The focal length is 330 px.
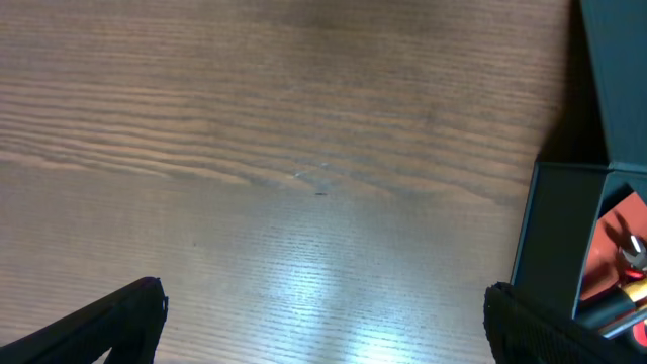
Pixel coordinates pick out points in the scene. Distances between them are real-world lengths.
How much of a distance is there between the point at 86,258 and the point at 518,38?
446mm

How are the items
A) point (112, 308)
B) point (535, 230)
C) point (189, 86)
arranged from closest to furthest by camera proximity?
point (112, 308)
point (535, 230)
point (189, 86)

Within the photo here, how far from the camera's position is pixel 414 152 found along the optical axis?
290mm

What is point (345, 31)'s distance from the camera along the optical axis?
28.4 cm

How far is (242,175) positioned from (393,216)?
0.470 ft

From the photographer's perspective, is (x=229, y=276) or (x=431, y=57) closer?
(x=431, y=57)

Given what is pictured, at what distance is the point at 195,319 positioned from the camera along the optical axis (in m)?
0.319

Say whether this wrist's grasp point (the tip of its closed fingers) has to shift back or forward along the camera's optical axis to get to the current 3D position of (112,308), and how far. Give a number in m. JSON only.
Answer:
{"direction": "back", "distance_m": 0.022}

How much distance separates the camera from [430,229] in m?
0.296

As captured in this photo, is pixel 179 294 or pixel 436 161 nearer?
pixel 436 161

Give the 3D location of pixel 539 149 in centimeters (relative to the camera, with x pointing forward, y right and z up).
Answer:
(28.3, 18.5, 2.9)

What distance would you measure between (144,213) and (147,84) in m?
0.121

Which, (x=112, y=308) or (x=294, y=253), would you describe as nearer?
(x=112, y=308)

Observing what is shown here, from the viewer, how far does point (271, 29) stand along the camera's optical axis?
0.287 meters

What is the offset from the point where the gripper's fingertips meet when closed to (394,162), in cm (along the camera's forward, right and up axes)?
(19.7, 6.2, 5.2)

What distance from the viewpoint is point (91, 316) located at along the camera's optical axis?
0.225ft

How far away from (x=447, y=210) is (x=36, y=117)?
39.4 cm

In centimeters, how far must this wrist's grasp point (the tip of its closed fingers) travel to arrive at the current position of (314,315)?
23.5

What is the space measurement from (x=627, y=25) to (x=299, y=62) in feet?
0.821

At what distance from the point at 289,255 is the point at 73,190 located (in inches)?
8.61

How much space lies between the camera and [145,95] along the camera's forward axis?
300 millimetres

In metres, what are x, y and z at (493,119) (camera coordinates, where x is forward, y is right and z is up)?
(0.283, 0.145, 0.054)

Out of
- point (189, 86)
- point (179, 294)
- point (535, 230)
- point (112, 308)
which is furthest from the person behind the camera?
point (179, 294)

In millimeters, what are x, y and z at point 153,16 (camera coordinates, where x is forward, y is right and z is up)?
(293, -156, 149)

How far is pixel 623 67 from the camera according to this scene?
22.7 cm

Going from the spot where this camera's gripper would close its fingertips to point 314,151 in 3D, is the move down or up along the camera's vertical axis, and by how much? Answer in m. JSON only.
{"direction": "up", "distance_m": 0.062}

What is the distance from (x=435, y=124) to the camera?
11.28 inches
